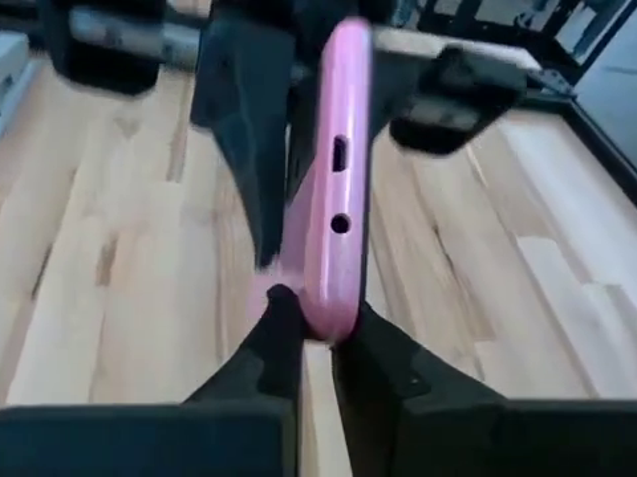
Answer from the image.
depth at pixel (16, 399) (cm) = 20
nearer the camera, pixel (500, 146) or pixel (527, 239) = pixel (527, 239)
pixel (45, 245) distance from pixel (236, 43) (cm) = 20
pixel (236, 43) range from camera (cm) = 13
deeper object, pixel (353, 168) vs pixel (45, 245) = pixel (45, 245)
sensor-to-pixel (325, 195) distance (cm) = 9
